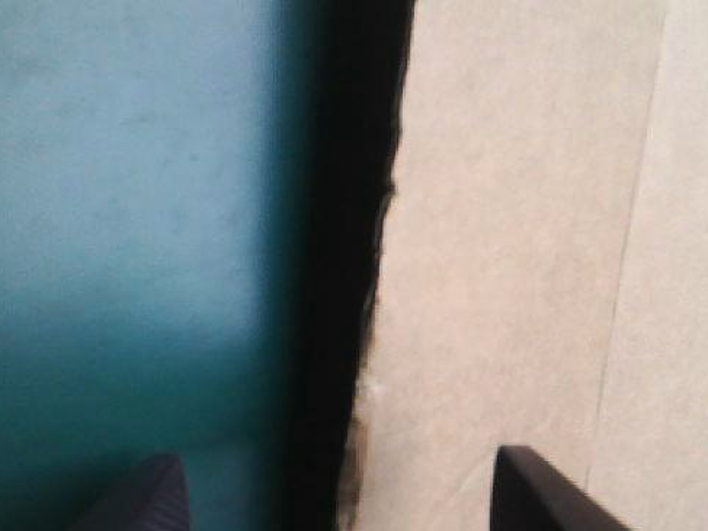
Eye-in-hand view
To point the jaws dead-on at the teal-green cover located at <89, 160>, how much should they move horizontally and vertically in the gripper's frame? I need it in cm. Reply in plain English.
It needs 3.7 cm to the left and 5.6 cm up.
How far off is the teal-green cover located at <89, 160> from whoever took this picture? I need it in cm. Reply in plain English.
Maybe 10.5 cm.
